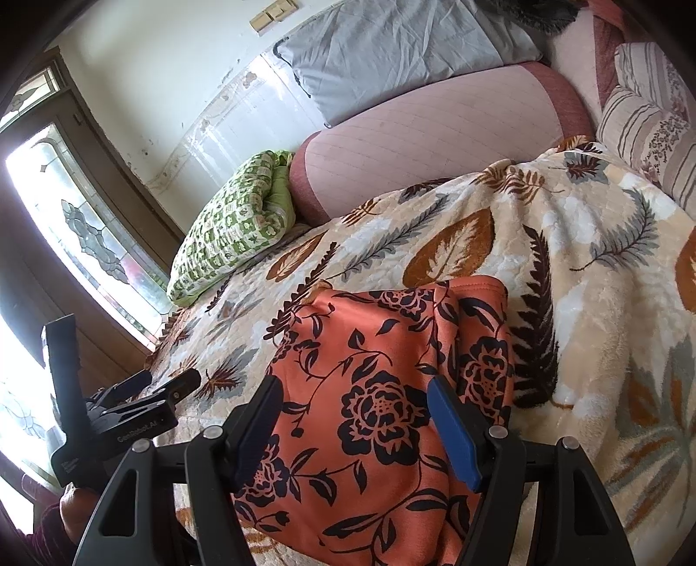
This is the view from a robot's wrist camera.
The additional distance from the camera to pixel <355, 330>, beyond pixel <444, 358>, is 77mm.
The additional distance from the camera to pixel <299, 214>, beyond pixel <524, 460>, is 646mm.
The additional distance from the camera to pixel <352, 211>, beyond pixel <359, 483>, is 487mm.
From the lens, pixel <449, 485> is about 124mm away.
The direct distance between pixel <355, 330> and pixel <449, 485> works out to 168mm.
Going straight from pixel <359, 483> to pixel <352, 211> covers 595mm.
